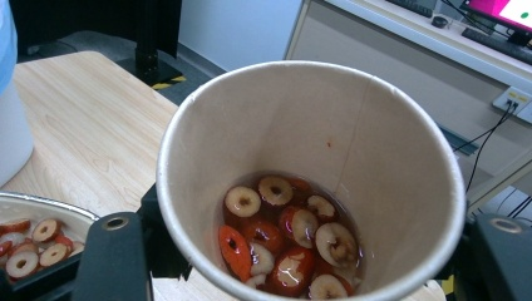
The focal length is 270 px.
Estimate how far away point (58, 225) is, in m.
0.202
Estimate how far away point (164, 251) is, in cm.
7.4
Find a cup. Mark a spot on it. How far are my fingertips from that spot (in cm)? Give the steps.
Where the fingertips would meet: pixel (286, 166), depth ≈ 11.2 cm
Cup: pixel (301, 119), depth ≈ 11.9 cm
Ahead = object depth - fingertip depth = 11.9 - 11.2 = 0.7 cm
Right of the fingertips ≈ 0.7 cm
Down from the fingertips ≈ -2.0 cm
Straight-line distance = sqrt(ahead^2 + right^2 + down^2) = sqrt(0.7^2 + 0.7^2 + (-2.0)^2) = 2.2 cm
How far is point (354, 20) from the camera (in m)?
1.208
